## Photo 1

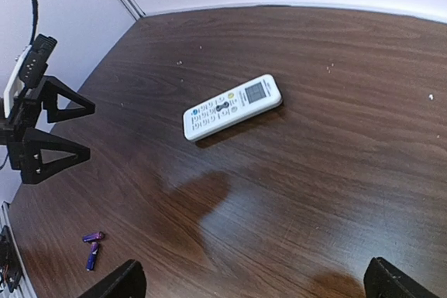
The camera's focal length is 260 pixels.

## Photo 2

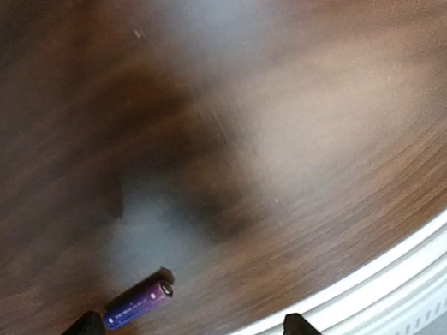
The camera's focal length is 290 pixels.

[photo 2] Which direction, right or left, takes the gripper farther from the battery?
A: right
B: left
A
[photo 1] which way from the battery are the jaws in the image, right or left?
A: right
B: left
A
